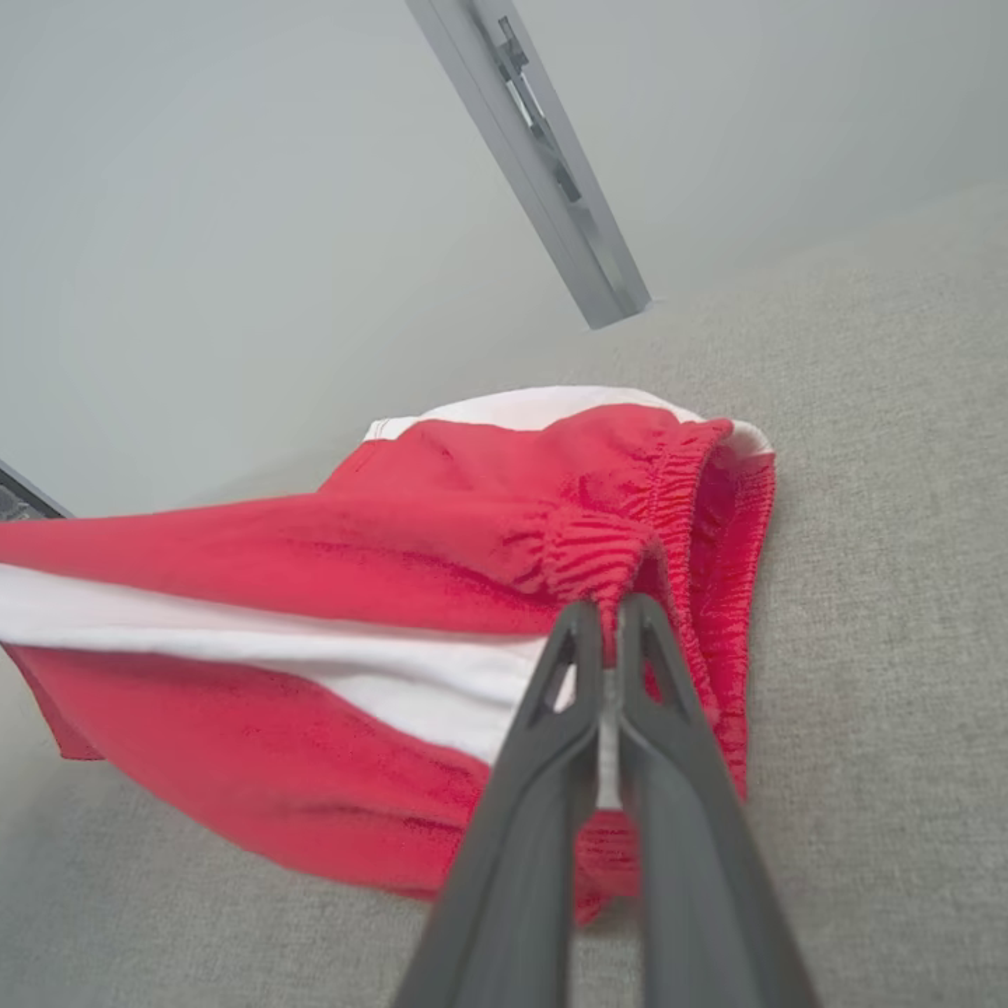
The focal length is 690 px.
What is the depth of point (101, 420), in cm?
94.9
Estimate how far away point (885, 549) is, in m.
0.194
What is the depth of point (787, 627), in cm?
19.1
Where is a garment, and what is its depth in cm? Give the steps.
Location: (273, 648)
Endpoints: (308, 495), (376, 885)
Apparent size = √((376 - 308)² + (885 - 495)²) = 396 px
Actual size ≈ 9.6 cm
Distance = focal length · actual size / apparent size = 690 · 9.6 / 396 = 16.7 cm
